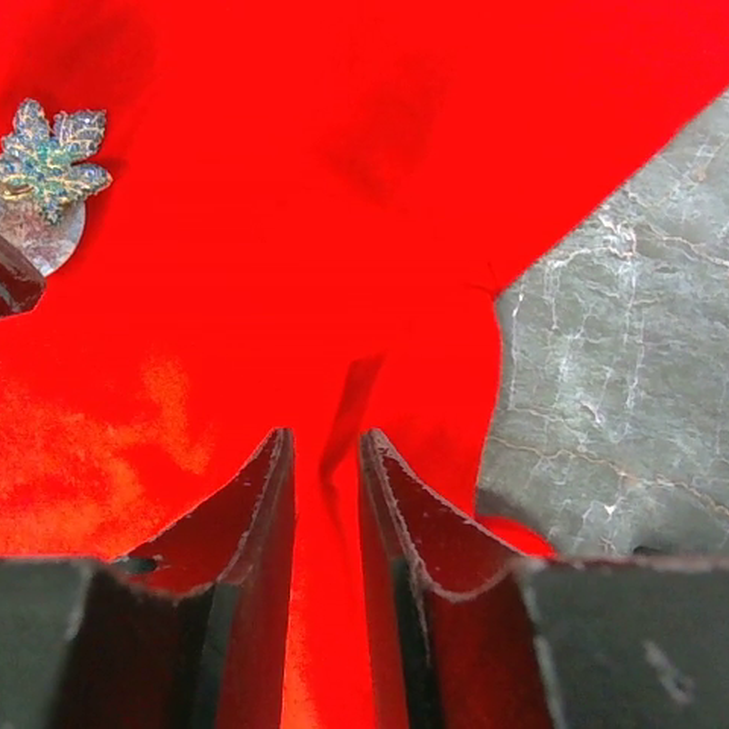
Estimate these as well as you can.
From the camera, how far is the red garment at (369, 148), in centimeters? Round it. Use a full sentence. The camera sees the red garment at (369, 148) at a depth of 20cm.
Please say if the red garment at (369, 148) is on the left or right of the tool. Use a full sentence. To bring the tool in line with the red garment at (369, 148), nudge it right.
